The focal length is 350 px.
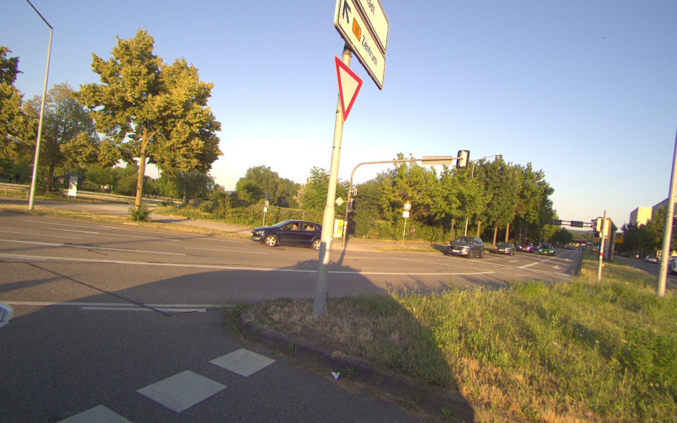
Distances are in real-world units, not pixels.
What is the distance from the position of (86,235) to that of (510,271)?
1942cm

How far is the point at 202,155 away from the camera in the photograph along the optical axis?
72.3 ft

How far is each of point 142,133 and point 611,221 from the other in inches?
1048

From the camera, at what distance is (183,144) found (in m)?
19.0

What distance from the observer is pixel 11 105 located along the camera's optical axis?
19.3 m

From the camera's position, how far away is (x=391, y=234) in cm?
3436

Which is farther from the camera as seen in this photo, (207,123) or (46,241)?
(207,123)

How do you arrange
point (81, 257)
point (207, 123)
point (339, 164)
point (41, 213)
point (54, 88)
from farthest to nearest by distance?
1. point (54, 88)
2. point (207, 123)
3. point (41, 213)
4. point (81, 257)
5. point (339, 164)

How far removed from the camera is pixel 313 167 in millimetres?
32835

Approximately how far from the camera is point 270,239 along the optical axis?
1702 centimetres

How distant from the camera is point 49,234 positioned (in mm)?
11345

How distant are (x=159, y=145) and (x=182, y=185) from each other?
3227cm

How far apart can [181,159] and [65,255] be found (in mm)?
12408

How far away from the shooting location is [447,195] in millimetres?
33511

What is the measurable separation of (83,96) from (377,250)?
18805 mm

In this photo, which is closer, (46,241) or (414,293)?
(414,293)

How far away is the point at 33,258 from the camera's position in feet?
24.0

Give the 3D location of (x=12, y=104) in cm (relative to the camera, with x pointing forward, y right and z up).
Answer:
(1921, -1811, 620)

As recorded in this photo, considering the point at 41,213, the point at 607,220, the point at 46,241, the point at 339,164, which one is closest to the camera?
the point at 339,164

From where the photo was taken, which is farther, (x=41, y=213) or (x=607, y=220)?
(x=41, y=213)

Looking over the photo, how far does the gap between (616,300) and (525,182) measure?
177ft

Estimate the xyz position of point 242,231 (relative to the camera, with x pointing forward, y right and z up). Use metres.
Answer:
(23.19, -6.54, -0.70)

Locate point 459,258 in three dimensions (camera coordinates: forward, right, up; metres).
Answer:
(25.86, 8.87, -2.66)
